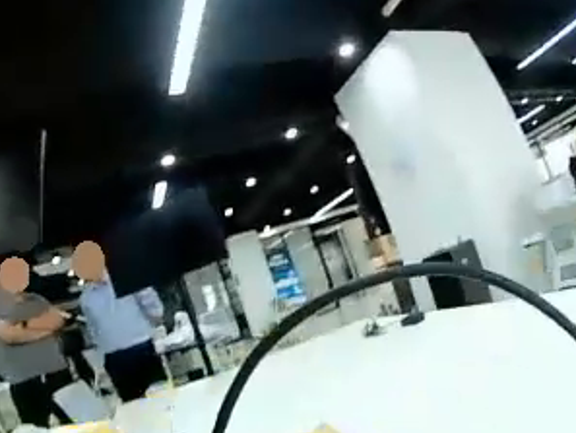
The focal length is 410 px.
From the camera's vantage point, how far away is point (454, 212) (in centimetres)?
286.9

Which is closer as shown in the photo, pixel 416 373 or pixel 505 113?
pixel 416 373

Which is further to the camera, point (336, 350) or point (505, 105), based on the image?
point (505, 105)

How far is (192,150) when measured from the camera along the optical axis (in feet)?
13.426

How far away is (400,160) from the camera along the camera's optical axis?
3.250 m

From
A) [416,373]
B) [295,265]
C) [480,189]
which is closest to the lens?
[416,373]

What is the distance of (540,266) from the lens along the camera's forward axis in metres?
2.648

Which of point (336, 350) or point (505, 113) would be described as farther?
point (505, 113)

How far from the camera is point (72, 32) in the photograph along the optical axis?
7.639 ft

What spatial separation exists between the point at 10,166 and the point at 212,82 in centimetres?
284.7

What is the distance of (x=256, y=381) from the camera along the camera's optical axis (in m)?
1.310

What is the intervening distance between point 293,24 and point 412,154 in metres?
1.423

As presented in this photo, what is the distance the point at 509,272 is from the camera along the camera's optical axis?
2.590 metres

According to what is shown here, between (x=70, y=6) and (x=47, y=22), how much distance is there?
194 mm

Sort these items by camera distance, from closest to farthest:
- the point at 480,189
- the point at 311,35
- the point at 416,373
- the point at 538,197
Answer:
the point at 416,373 < the point at 538,197 < the point at 480,189 < the point at 311,35

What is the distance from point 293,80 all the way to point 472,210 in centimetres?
211.4

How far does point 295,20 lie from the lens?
313.5cm

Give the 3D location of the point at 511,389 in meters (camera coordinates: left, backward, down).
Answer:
(-0.381, -0.562, 0.269)

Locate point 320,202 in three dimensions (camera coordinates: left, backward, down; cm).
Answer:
(-47.5, -586.7, -19.3)

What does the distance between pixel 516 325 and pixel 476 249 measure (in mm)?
1956

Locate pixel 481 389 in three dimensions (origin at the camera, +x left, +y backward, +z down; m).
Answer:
(-0.353, -0.618, 0.288)

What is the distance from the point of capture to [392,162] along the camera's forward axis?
3339mm

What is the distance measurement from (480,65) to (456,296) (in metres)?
2.044
